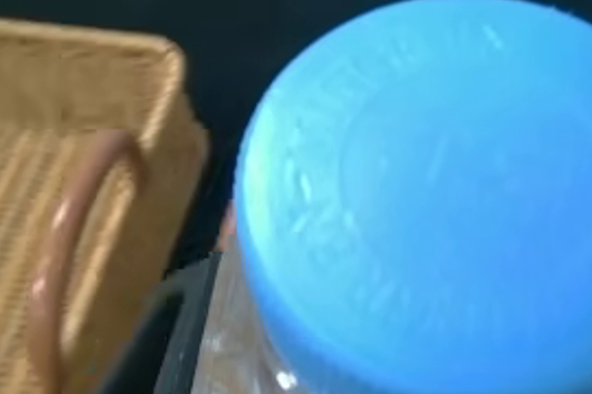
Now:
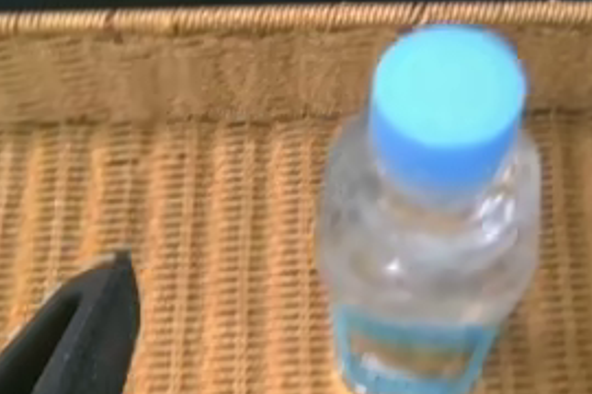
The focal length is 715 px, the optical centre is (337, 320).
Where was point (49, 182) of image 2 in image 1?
hidden
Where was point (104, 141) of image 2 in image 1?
hidden
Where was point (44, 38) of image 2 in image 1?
hidden
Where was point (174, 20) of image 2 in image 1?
out of view
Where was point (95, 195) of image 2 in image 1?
hidden
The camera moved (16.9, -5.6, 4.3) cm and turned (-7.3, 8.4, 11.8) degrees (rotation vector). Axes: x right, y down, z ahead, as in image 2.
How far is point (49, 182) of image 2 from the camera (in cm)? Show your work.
Same point in image 1: hidden, so can't triangulate
Depth by eye ≈ 34.8 cm
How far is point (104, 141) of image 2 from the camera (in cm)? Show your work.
Same point in image 1: hidden, so can't triangulate
Depth by eye ≈ 35.3 cm
